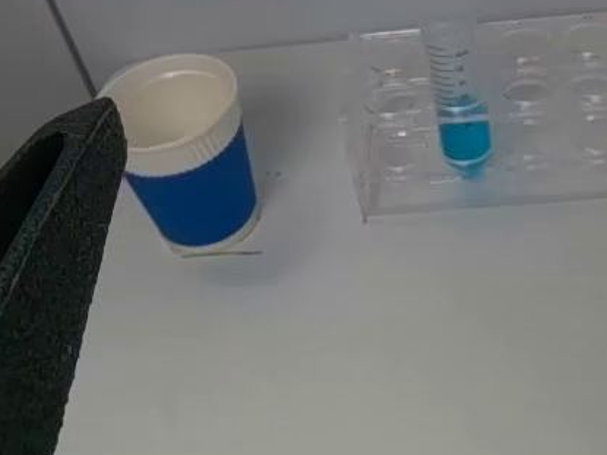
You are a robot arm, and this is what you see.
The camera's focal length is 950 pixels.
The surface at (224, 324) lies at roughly 512 mm from the camera.
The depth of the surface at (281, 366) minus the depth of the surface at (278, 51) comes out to -184 mm.
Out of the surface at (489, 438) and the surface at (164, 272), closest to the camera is the surface at (489, 438).
